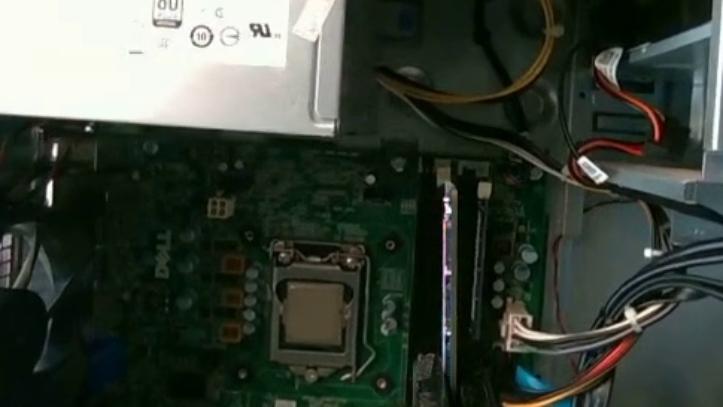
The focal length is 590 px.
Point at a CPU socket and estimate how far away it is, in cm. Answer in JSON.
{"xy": [318, 276], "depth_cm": 30.9}
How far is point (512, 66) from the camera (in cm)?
32.1
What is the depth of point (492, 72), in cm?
32.1
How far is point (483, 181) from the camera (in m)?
0.298
